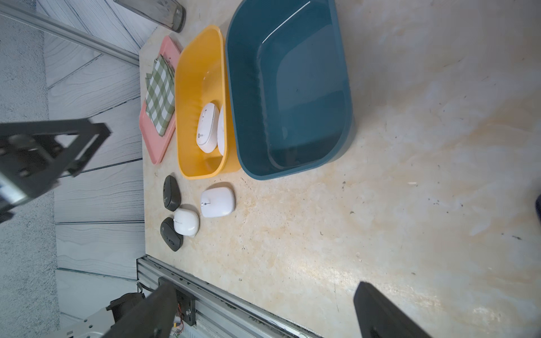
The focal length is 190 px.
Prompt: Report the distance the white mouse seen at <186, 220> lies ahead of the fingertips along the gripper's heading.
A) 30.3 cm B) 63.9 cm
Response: A)

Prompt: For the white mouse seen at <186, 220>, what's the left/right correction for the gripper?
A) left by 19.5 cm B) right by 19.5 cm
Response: A)

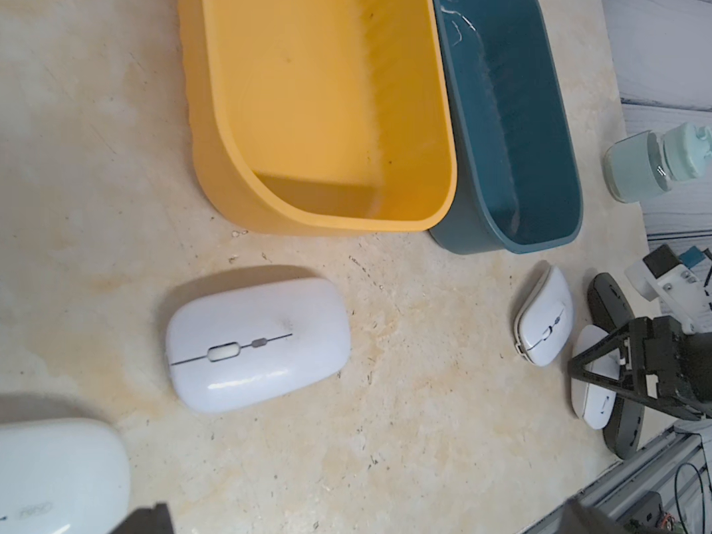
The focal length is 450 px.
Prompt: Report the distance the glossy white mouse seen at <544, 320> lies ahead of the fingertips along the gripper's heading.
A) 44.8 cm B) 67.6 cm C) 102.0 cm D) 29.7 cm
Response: D)

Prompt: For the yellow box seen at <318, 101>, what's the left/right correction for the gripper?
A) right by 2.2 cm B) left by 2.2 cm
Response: B)

